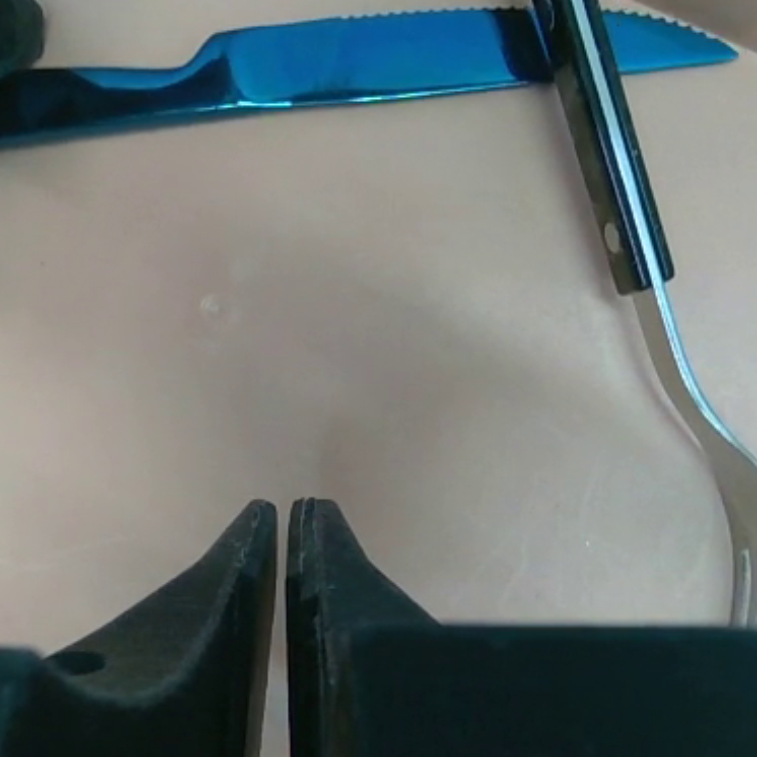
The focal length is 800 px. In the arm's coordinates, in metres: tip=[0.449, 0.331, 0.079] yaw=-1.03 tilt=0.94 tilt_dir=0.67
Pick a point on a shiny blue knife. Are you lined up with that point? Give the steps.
Shiny blue knife: pixel (431, 51)
Going straight down, the gripper lands at: (312, 502)
Error right in the picture ≈ 0.027 m
Error up in the picture ≈ 0.104 m
Picture right, in the arm's axes = (cos(yaw), sin(yaw)) = (cos(-1.03), sin(-1.03)) = (0.515, -0.857)
Picture up, in the arm's axes = (-sin(yaw), cos(yaw)) = (0.857, 0.515)
Move = error right × picture right + error up × picture up = 0.027 × (0.515, -0.857) + 0.104 × (0.857, 0.515) = (0.103, 0.030) m
New position = tip + move = (0.449, 0.331) + (0.103, 0.030) = (0.552, 0.361) m
Distance to move = √(0.103² + 0.030²) = 0.107 m
Lined up (within 0.02 m)? 0.107 ≥ 0.02, so no
